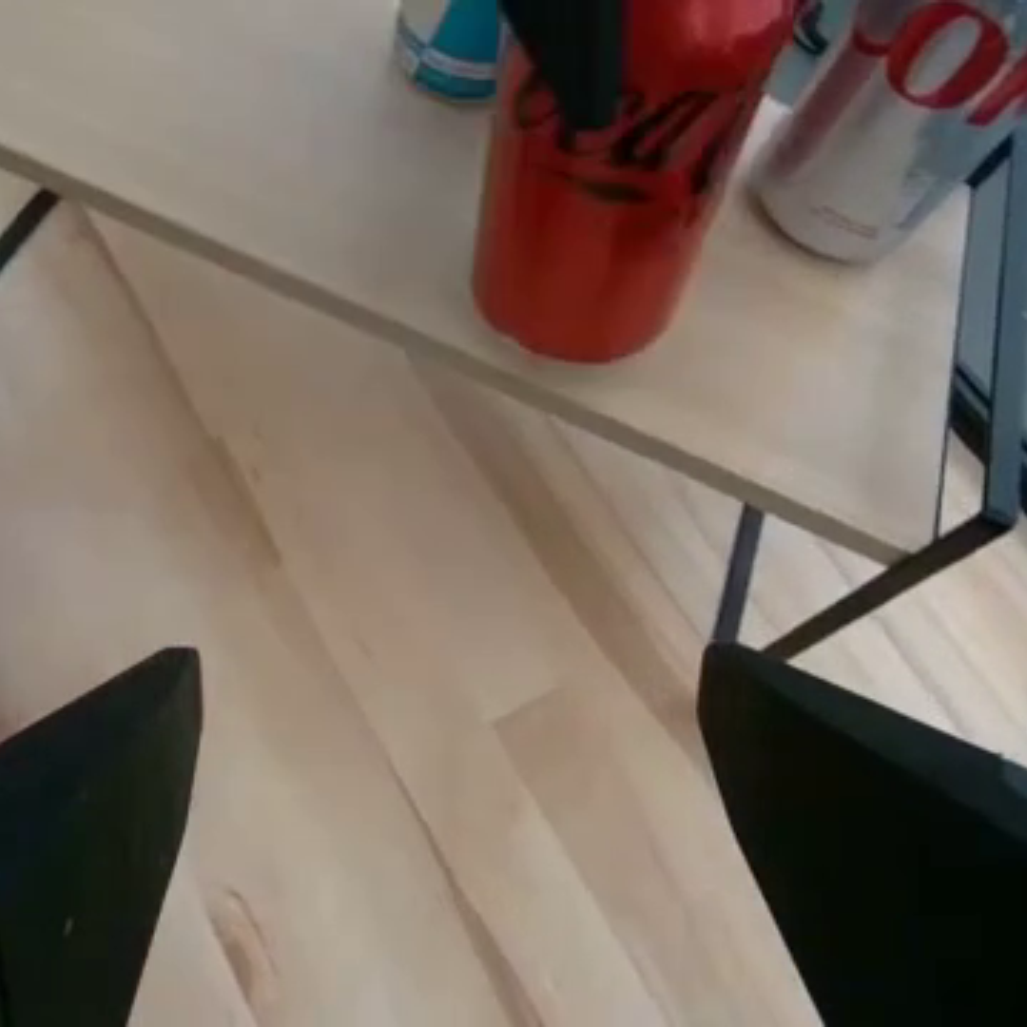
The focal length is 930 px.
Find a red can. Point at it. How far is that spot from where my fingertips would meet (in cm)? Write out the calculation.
Where the fingertips would meet: at (469, 677), depth ≈ 10.9 cm
Red can: at (600, 198), depth ≈ 24.2 cm
Forward = object depth − fingertip depth = 24.2 − 10.9 = 13.3 cm
Right of the fingertips ≈ 4.7 cm
Down from the fingertips ≈ -10.3 cm
Total distance = √(forward² + right² + down²) = √(13.3² + 4.7² + (-10.3)²) = 17.5 cm
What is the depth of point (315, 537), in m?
0.43
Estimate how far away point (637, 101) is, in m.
0.22
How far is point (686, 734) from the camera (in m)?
0.42
